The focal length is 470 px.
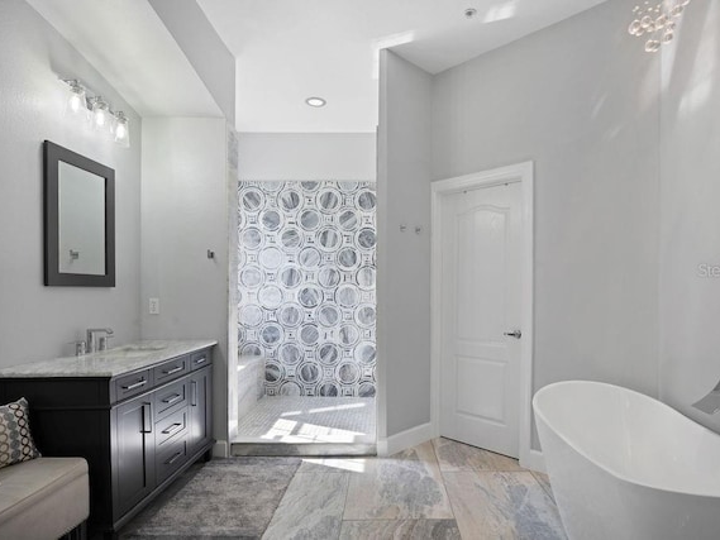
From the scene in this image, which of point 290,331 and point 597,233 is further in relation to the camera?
point 290,331

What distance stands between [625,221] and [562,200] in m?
0.42

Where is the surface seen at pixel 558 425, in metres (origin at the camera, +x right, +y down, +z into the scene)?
(1.04, 0.82, 2.44)

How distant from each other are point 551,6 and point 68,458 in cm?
363

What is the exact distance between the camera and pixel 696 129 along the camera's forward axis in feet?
7.49

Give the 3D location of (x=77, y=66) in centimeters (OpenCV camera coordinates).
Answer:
(-162, -117, 272)

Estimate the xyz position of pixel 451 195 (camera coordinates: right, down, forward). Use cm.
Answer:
(74, -61, 380)

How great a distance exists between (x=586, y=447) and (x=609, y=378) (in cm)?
57

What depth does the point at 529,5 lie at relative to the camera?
2958mm

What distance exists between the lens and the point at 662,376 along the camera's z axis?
2.58 m

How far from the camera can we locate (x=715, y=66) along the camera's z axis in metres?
2.13

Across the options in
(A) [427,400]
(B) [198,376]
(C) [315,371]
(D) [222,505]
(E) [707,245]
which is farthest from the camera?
(C) [315,371]

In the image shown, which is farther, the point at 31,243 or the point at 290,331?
the point at 290,331

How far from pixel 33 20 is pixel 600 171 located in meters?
3.23

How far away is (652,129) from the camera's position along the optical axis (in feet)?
8.74

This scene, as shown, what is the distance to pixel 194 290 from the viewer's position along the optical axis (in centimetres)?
349

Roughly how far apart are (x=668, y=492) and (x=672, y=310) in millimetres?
1379

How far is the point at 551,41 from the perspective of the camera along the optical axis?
3.17 meters

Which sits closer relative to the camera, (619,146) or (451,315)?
(619,146)

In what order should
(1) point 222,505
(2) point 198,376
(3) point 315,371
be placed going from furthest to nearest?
(3) point 315,371 → (2) point 198,376 → (1) point 222,505

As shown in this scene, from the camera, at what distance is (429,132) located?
12.7 feet

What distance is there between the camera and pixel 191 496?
109 inches

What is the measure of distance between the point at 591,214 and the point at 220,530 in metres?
2.79
